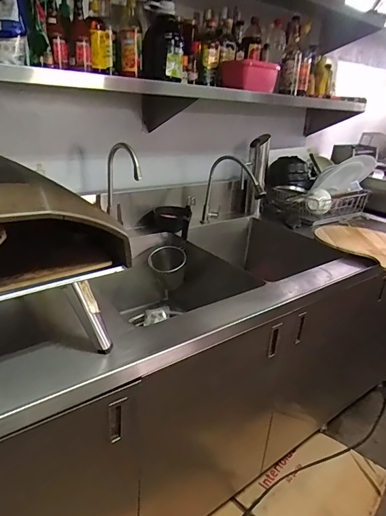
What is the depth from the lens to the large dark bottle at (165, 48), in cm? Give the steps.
Edges: (165, 14), (161, 80)
Physical size parallel to the image plane ≈ 21.2 cm
Size in pixels = √((165 - 161)² + (80 - 14)²) = 66 px
Focal length ≈ 380 px
Depth = focal length × physical size / size in pixels = 380 × 21.2 / 66 = 122.1 cm
